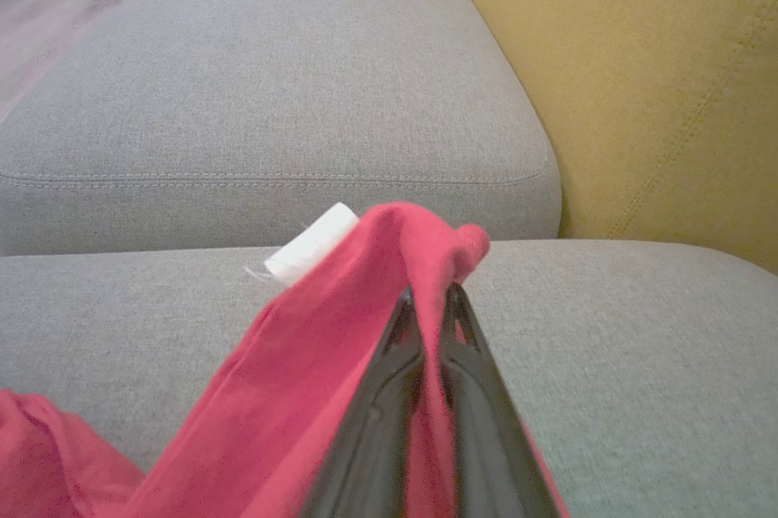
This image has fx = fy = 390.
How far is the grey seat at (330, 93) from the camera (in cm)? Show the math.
Real size ≈ 50.4 cm
Edges: (19, 103), (521, 88)
Size in pixels = sqrt((521 - 19)^2 + (103 - 88)^2) = 502 px
Distance = focal length * real size / size in pixels = 390 * 50.4 / 502 = 39.2 cm
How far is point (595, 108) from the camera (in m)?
0.388
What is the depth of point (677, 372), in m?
0.209
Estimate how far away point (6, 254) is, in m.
0.319
